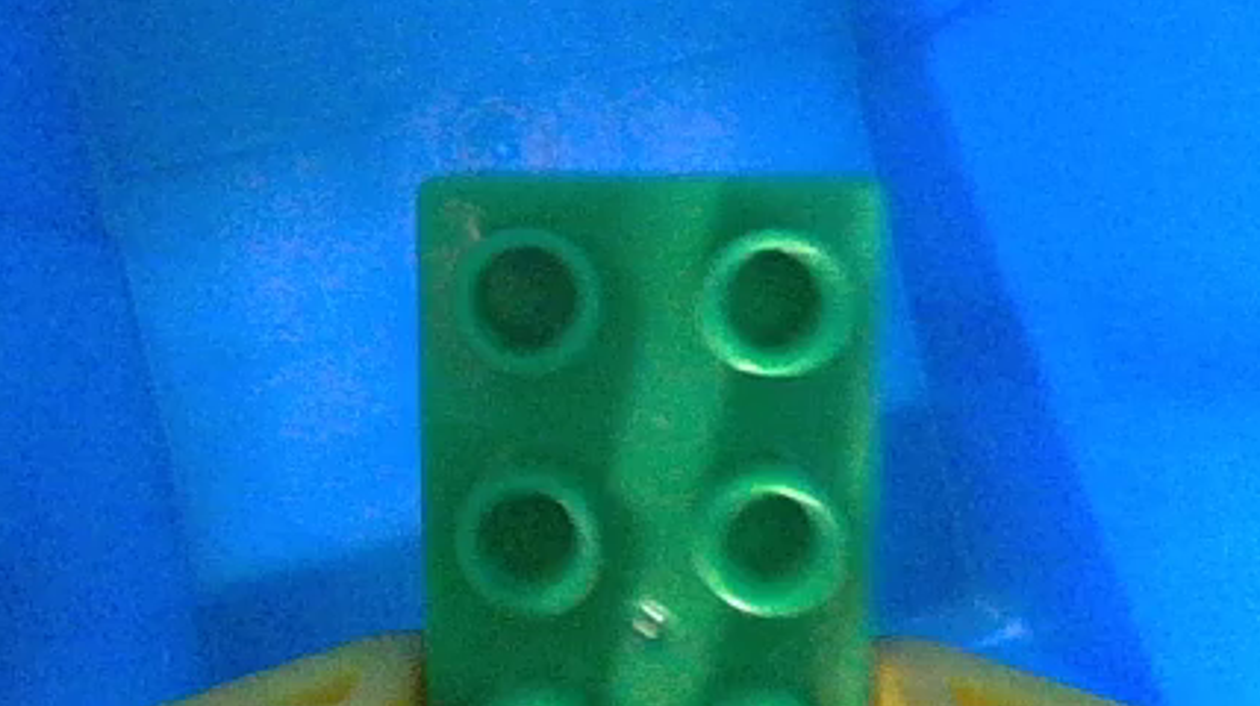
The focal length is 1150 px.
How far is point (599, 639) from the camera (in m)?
0.077
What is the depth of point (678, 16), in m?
0.194
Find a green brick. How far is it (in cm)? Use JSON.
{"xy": [649, 348], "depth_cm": 7.5}
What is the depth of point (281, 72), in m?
0.184
